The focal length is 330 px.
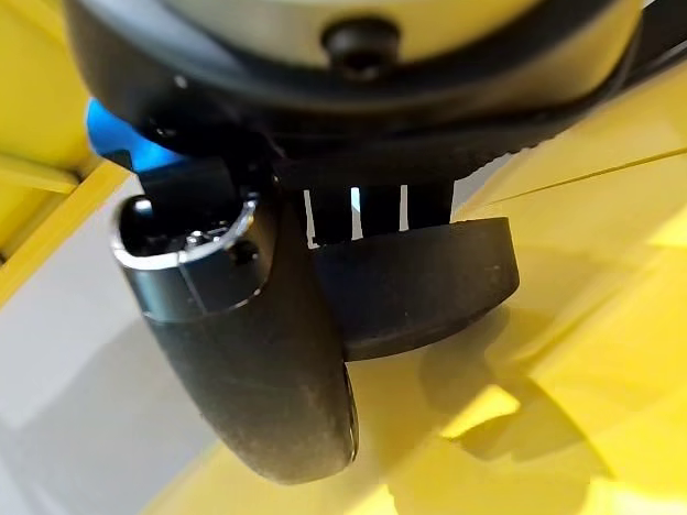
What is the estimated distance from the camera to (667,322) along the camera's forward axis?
0.274 ft

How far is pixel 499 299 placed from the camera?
0.304ft

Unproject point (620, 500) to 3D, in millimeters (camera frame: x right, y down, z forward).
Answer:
(54, 47, 63)

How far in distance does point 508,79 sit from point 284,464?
0.299 feet

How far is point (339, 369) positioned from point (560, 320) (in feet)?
0.277

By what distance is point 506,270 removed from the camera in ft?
0.311

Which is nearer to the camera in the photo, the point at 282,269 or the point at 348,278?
the point at 282,269

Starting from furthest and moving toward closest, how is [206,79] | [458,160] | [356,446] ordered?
[356,446] > [458,160] > [206,79]

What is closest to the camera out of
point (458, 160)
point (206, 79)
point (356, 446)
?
point (206, 79)

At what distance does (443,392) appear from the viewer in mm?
133

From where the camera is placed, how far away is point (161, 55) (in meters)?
0.045

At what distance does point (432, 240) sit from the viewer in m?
0.089

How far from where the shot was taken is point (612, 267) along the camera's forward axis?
0.114 metres

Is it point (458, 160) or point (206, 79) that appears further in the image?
point (458, 160)

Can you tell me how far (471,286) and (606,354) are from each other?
0.137 feet

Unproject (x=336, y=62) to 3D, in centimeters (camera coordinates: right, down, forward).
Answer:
(-0.1, -2.8, 4.8)

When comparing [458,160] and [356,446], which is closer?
[458,160]

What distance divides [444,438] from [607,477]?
51mm

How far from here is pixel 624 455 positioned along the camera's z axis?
0.225 feet

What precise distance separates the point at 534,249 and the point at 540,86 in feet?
0.449

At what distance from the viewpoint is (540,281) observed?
0.141 metres

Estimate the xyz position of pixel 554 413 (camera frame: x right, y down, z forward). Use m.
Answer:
(0.057, 0.042, 0.088)

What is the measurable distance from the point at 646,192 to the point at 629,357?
84mm
